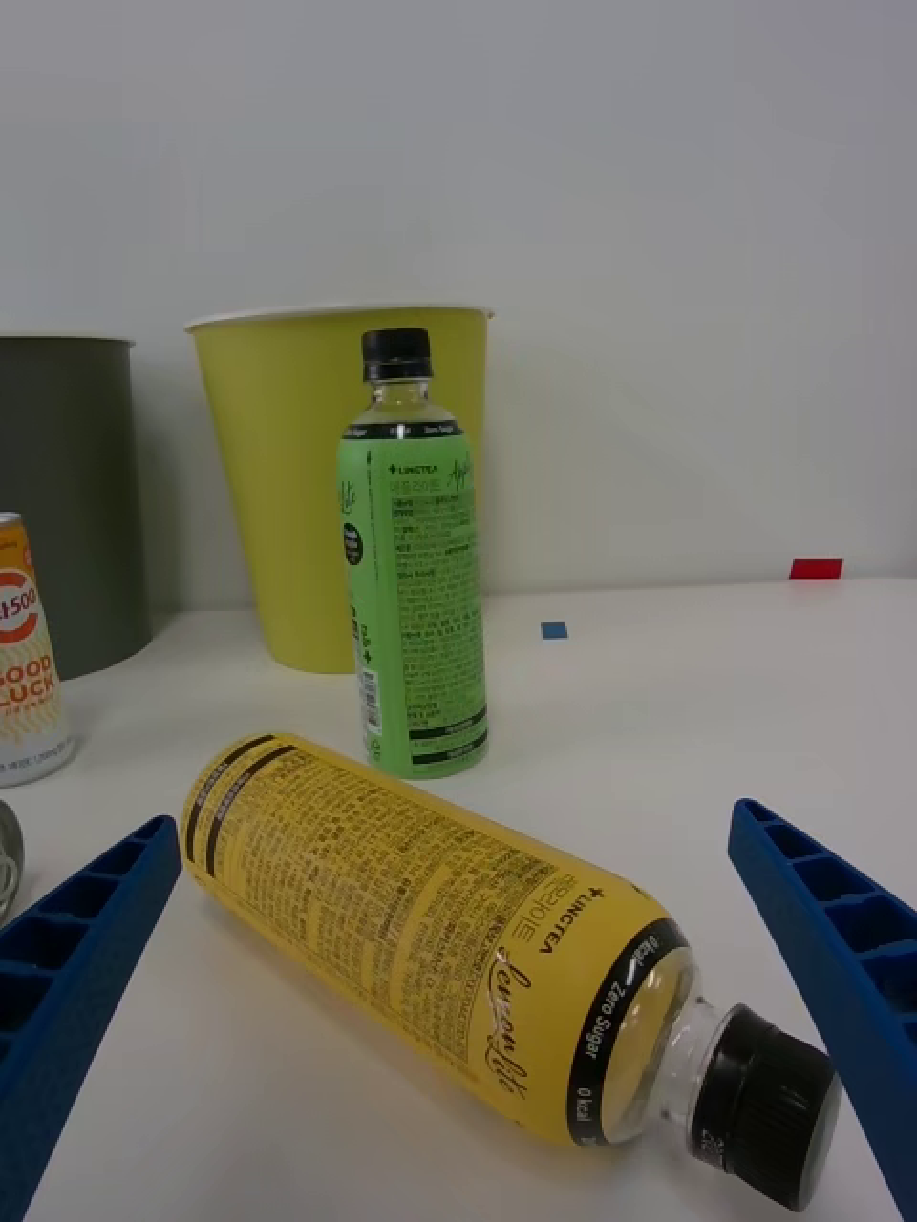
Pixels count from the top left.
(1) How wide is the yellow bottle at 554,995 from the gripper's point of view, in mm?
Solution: 60 mm
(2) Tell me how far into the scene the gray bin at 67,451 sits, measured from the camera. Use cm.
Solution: 49.4 cm
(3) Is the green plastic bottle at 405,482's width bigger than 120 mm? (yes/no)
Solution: no
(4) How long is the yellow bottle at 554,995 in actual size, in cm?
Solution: 20.2 cm
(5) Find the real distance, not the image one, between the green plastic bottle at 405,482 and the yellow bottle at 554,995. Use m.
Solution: 0.214 m
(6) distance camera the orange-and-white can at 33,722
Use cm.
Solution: 37.8 cm
